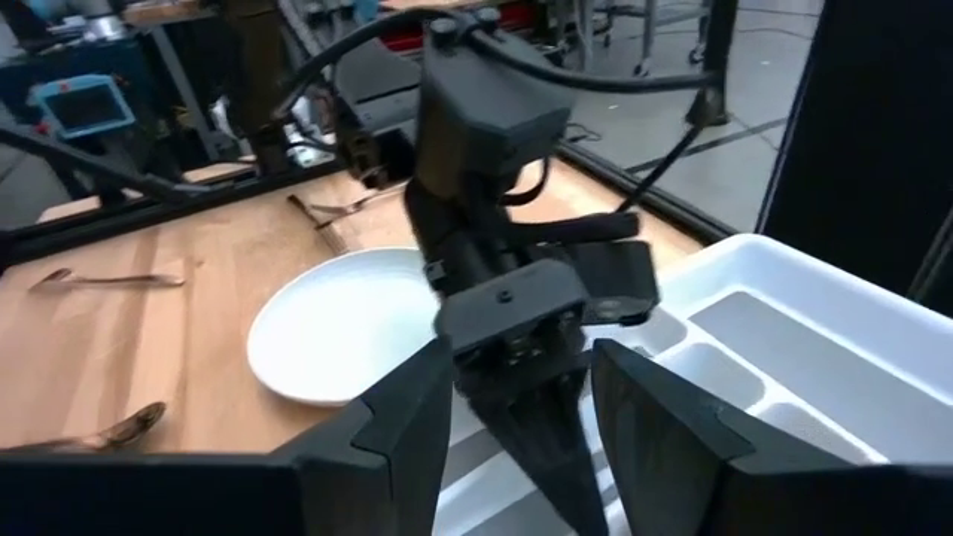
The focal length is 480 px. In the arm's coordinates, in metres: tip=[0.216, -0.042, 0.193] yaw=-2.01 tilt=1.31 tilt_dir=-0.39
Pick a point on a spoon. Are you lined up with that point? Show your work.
Spoon: at (113, 438)
Where the gripper would land if lowered vertically: below the image
Error right in the image ≈ -0.321 m
Error up in the image ≈ 0.138 m
Image right, in the arm's axes = (cos(yaw), sin(yaw)) = (cos(-2.01), sin(-2.01)) = (-0.425, -0.905)
Image up, in the arm's axes = (-sin(yaw), cos(yaw)) = (0.905, -0.425)
Move = error right × image right + error up × image up = -0.321 × (-0.425, -0.905) + 0.138 × (0.905, -0.425) = (0.261, 0.232) m
Goal = tip + move = (0.216, -0.042) + (0.261, 0.232) = (0.477, 0.190) m
Length of the move = √(0.261² + 0.232²) = 0.349 m
Lined up (within 0.02 m)? 0.349 ≥ 0.02, so no
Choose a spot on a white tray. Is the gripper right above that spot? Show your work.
White tray: at (825, 355)
Where the gripper would land if lowered vertically: below the image
Error right in the image ≈ 0.211 m
Error up in the image ≈ 0.172 m
Image right, in the arm's axes = (cos(yaw), sin(yaw)) = (cos(-2.01), sin(-2.01)) = (-0.425, -0.905)
Image up, in the arm's axes = (-sin(yaw), cos(yaw)) = (0.905, -0.425)
Move = error right × image right + error up × image up = 0.211 × (-0.425, -0.905) + 0.172 × (0.905, -0.425) = (0.066, -0.264) m
Goal = tip + move = (0.216, -0.042) + (0.066, -0.264) = (0.282, -0.306) m
Length of the move = √(0.066² + (-0.264)²) = 0.272 m
Lined up (within 0.02 m)? 0.272 ≥ 0.02, so no
